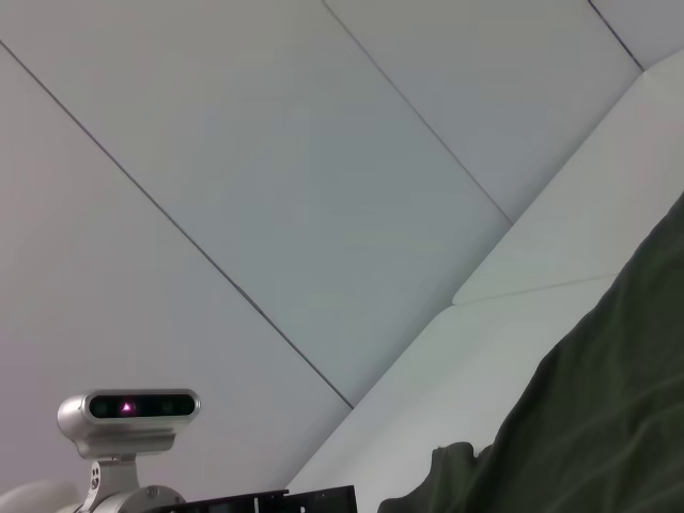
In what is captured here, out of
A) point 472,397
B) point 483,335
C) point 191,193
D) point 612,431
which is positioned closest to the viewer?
point 612,431

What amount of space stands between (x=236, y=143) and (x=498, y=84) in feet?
1.479

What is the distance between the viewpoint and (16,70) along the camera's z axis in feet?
2.680

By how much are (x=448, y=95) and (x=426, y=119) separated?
0.056 metres

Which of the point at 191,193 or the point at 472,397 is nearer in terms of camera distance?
the point at 472,397

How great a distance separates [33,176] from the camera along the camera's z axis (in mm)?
809

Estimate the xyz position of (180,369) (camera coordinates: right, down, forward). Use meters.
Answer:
(-0.217, 0.141, 0.841)

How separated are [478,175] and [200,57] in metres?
0.457

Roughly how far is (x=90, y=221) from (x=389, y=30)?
53.2 centimetres

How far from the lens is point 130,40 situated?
0.871 metres

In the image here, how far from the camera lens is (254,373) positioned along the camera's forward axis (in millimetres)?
872

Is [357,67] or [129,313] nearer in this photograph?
[129,313]

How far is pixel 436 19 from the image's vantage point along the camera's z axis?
104.3cm

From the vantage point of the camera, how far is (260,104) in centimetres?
92.4

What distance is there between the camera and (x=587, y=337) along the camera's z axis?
1.834ft

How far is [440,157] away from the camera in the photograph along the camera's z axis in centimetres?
101.7

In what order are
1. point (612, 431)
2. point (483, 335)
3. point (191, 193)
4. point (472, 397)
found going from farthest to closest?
point (191, 193)
point (483, 335)
point (472, 397)
point (612, 431)

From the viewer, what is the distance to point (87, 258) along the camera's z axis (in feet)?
2.688

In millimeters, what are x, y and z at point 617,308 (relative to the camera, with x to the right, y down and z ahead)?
(232, 42, 563)

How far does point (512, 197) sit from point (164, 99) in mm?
554

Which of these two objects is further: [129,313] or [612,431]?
[129,313]

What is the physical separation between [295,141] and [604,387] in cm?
58.6

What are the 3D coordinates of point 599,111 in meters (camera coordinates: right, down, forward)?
(0.429, -0.254, 1.119)
